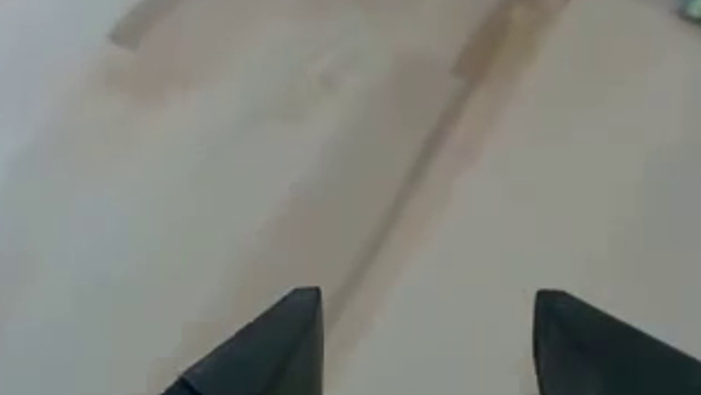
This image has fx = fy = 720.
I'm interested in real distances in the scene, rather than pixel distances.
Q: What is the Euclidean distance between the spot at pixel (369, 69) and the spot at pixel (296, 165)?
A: 1.7 inches.
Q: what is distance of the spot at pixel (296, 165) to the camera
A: 8.8 inches.
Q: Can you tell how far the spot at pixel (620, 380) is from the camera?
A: 3.0 inches.
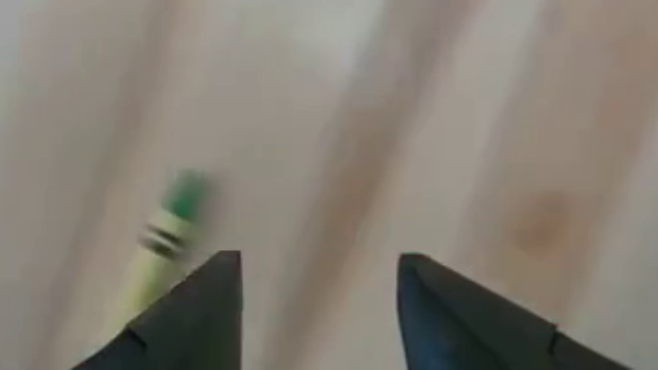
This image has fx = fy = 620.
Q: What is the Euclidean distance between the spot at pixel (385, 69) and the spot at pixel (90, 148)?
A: 3.3 inches.
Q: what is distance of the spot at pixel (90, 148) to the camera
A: 6.3 inches.
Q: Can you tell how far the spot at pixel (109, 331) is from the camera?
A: 6.7 inches.
